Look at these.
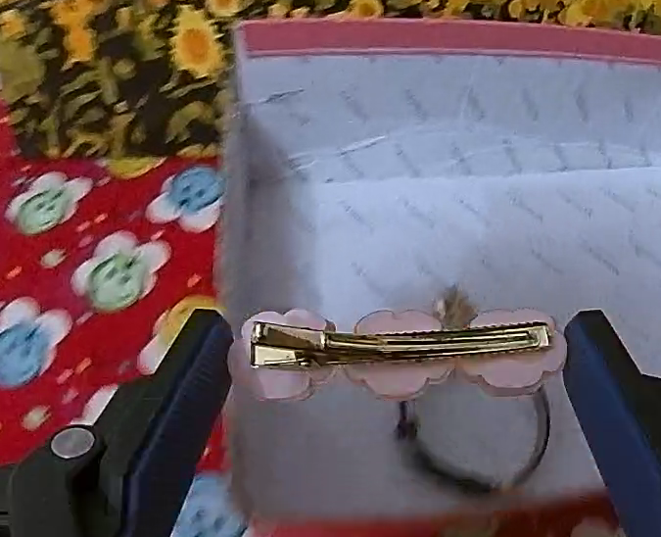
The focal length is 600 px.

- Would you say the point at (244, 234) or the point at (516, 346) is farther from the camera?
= point at (244, 234)
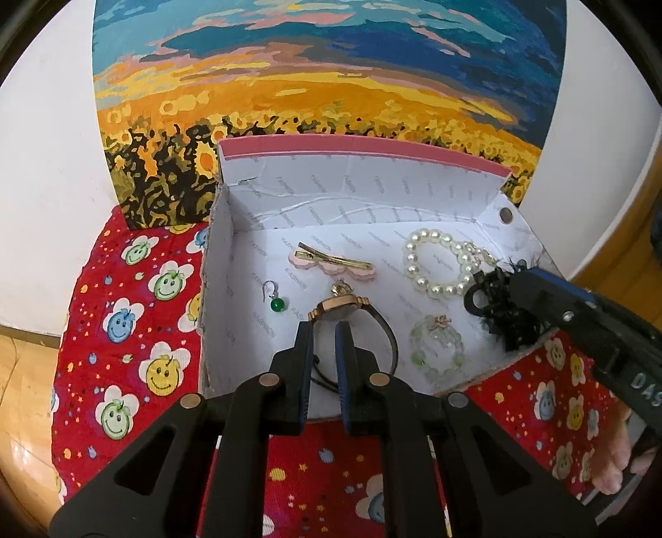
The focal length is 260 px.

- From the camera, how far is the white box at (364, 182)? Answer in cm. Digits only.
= 20.8
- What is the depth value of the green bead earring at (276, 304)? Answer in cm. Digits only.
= 17.0
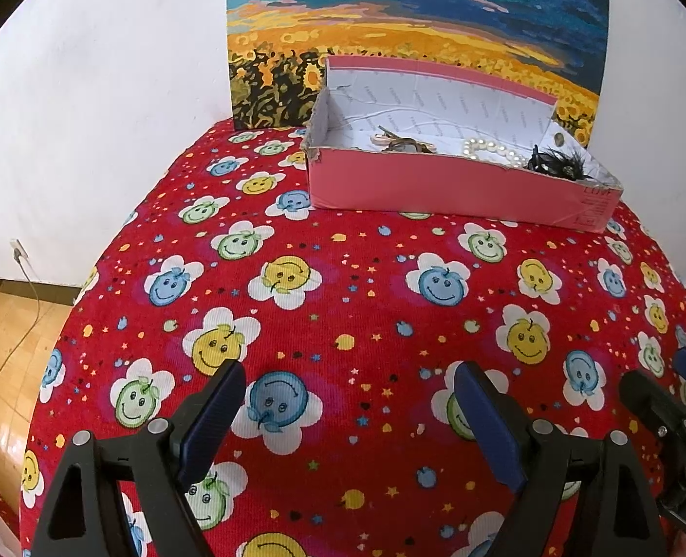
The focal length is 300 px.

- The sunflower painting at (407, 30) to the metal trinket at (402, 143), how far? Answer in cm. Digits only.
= 16.6
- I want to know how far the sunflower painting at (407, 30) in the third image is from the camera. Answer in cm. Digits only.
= 24.5
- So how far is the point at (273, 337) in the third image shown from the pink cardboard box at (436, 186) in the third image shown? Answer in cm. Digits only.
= 14.1
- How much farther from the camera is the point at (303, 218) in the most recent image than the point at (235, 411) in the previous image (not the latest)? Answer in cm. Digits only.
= 14.3
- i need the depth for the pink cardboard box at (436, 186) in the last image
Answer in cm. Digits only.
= 18.9
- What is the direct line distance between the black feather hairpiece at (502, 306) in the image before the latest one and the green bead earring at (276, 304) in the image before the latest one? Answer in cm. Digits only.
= 16.9
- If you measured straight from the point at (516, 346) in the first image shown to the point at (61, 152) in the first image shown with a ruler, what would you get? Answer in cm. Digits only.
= 25.3
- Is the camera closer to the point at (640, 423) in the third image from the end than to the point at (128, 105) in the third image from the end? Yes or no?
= Yes
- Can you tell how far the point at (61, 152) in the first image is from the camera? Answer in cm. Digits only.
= 28.5
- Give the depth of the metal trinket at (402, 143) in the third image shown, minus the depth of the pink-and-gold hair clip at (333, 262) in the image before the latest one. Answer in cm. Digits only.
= 3.6
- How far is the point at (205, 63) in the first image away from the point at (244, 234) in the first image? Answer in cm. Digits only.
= 7.8
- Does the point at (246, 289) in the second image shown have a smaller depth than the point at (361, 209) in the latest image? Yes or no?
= Yes
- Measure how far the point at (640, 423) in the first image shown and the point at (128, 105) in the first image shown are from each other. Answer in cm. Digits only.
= 25.4
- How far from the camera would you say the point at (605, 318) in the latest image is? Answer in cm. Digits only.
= 14.8
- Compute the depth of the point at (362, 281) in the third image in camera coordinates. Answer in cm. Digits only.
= 16.9
